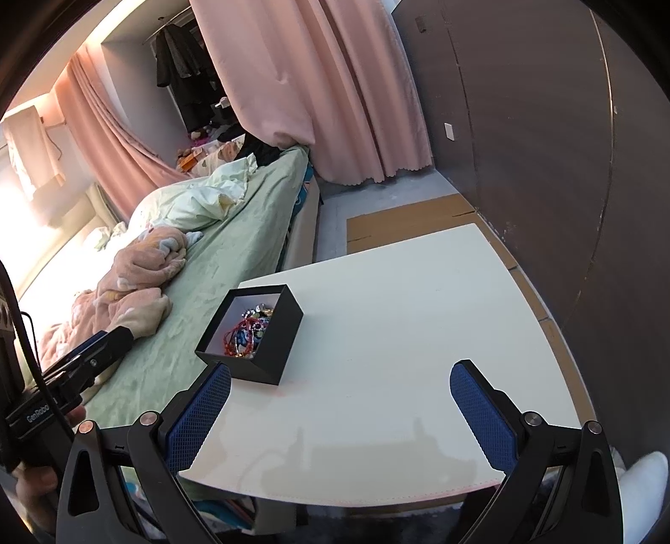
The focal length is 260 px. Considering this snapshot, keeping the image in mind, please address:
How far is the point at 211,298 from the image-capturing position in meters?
0.477

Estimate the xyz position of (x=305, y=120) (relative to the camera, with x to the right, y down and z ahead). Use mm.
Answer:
(-180, -923, 1389)

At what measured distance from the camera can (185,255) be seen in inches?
28.25

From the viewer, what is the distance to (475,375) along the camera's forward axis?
0.276 ft

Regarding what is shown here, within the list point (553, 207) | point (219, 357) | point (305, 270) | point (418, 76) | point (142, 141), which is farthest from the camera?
point (142, 141)

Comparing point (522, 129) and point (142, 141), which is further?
point (142, 141)

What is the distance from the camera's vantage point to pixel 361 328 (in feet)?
1.016

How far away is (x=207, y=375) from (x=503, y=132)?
0.956 m

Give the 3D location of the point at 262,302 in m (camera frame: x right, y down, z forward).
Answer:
(-0.104, 0.043, 0.362)

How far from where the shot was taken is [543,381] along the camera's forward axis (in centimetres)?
17.1

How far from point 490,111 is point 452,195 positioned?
0.676 m

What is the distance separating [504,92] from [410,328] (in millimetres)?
781

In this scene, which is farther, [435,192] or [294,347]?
[435,192]

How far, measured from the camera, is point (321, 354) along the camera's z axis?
29.9cm

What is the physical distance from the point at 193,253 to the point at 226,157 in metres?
1.216

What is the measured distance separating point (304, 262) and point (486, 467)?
0.871 metres

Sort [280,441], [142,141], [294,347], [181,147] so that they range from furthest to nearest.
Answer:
[181,147]
[142,141]
[294,347]
[280,441]

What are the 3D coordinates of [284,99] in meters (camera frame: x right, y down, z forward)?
(-0.297, -1.022, 1.284)

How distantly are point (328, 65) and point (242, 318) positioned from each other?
150.9 centimetres

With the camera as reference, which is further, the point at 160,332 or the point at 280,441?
the point at 160,332

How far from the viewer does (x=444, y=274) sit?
32.5cm

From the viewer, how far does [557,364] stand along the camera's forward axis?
6.84 inches

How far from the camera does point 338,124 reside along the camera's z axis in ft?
4.632
